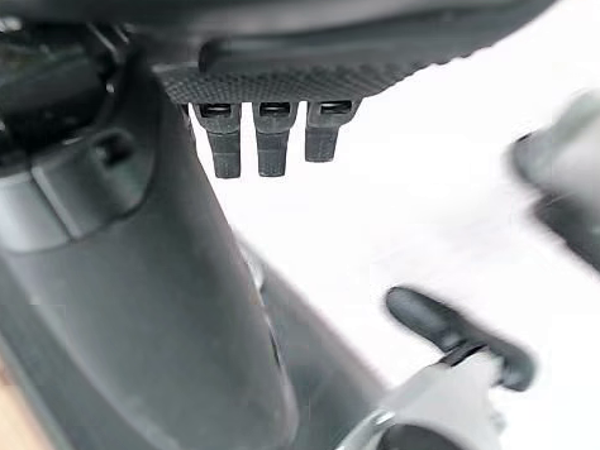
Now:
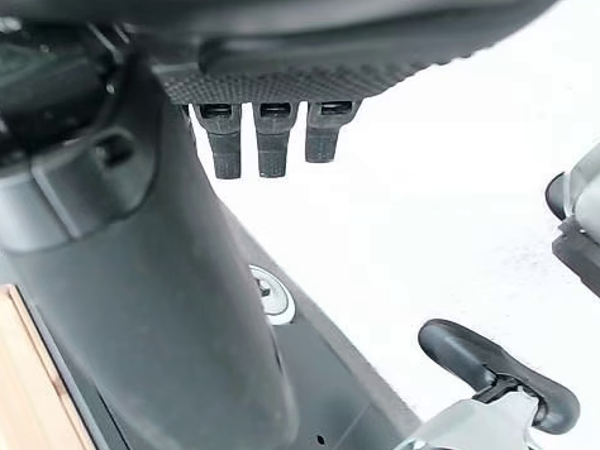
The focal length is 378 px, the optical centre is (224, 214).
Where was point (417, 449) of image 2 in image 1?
[385, 421]
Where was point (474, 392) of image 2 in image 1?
[440, 354]
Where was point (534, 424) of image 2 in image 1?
[497, 383]
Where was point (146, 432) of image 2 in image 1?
on the gripper
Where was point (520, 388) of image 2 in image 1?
[485, 349]
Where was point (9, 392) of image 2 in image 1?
out of view
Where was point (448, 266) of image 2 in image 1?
[414, 230]
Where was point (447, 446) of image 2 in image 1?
[411, 419]
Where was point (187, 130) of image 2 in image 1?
on the gripper
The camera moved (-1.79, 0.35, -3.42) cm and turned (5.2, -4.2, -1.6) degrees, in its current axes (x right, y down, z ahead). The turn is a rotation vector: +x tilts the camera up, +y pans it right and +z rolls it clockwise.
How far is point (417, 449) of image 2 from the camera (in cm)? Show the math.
In image 1: (385, 421)
Lens distortion: small
With the camera's turn undone = (385, 421) rotated by (-5.2, 4.2, 1.6) degrees = (423, 482)
Disparity in y = 482 - 449 = 33 px
Pixels from centre = 482 - 214 = 268 px
Depth = (focal length * move down - pixels from centre * move ahead) / disparity = (378 * 0.35 - 268 * (-3.42)) / 33 = (132.3 - (-916.56)) / 33 = 1048.86 / 33 = 31.8 cm
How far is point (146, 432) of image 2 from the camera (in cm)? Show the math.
In image 1: it moves with the camera, so can't triangulate
Depth: about 7.3 cm
